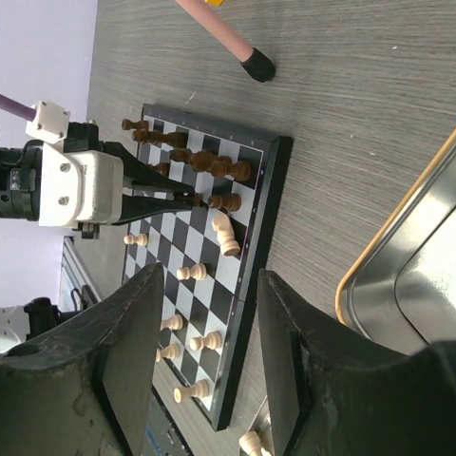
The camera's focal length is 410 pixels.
Relative to my fingers, the pale pawn at (198, 389) is on my left.
Moving straight along its axis, the tool tip reaches the level of the pale pawn at (198, 389) after 5 centimeters.
Along where the gripper points, the separation between its tips and the chessboard at (212, 301) is 12 centimeters.
